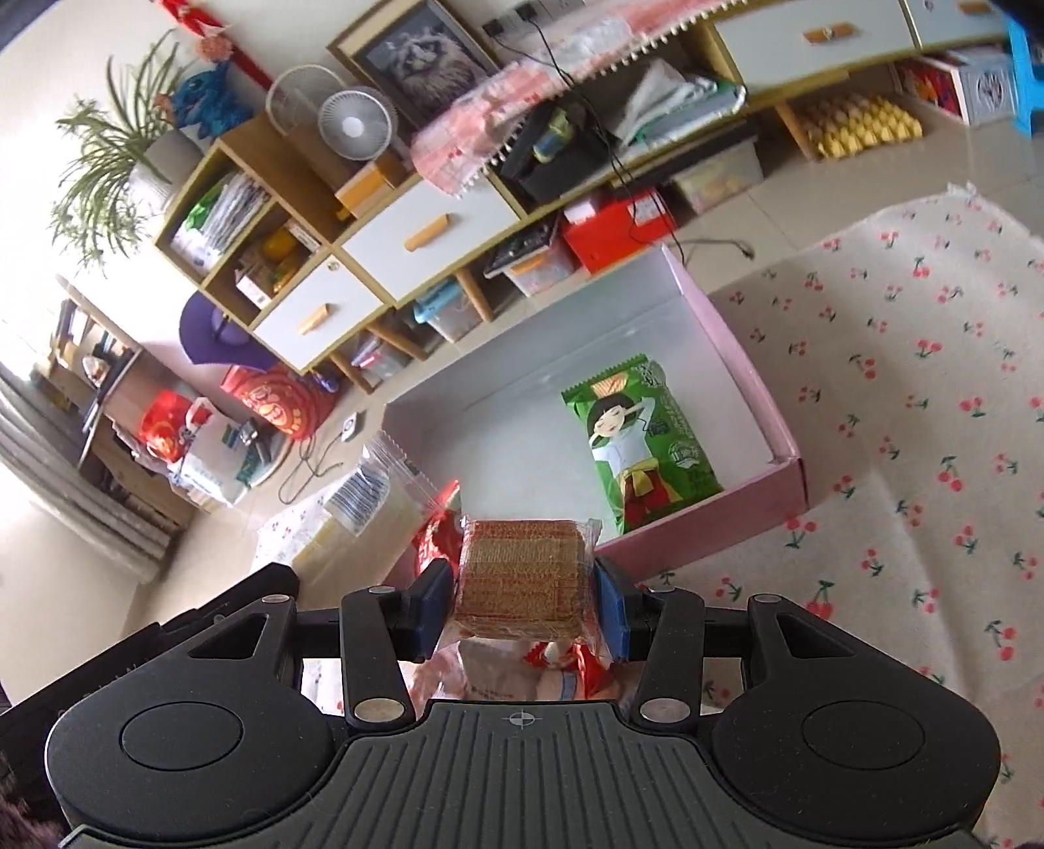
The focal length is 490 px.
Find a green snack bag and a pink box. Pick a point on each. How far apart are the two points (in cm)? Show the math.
Green snack bag: at (654, 469), depth ≈ 20.5 cm
Pink box: at (491, 422), depth ≈ 36.6 cm
Difference across the image ≈ 8.6 cm
Depth difference = 36.6 - 20.5 = 16.1 cm
Distance = √(difference across the image² + depth difference²) = √(8.6² + 16.1²) = 18.3 cm
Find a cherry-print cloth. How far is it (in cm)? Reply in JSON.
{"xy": [897, 340], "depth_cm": 20.4}
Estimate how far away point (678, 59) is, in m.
0.768
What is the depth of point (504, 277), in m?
1.175
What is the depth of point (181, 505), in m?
2.000
